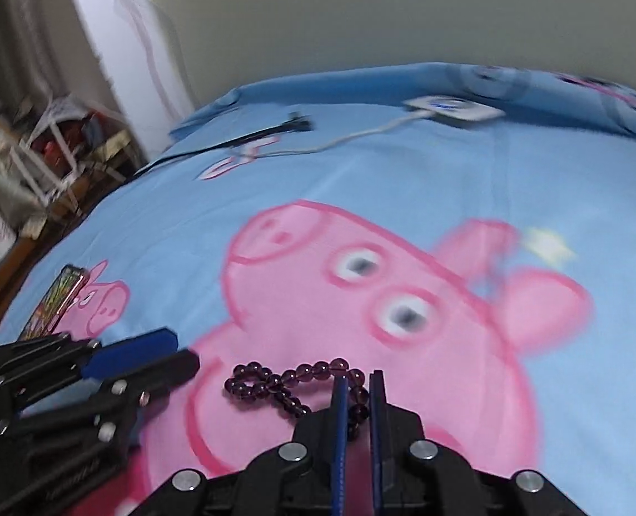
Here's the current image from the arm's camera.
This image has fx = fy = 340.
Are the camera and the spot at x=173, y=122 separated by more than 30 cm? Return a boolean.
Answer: True
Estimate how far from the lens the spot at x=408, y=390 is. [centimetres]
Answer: The spot at x=408, y=390 sits about 12.2 cm away.
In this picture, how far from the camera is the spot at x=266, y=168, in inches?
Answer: That's 12.5 in.
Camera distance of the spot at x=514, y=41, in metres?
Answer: 0.250 m or so.
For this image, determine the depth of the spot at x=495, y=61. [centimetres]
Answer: Around 27.9 cm.
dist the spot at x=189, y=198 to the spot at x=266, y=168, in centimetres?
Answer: My estimate is 8.4 cm.
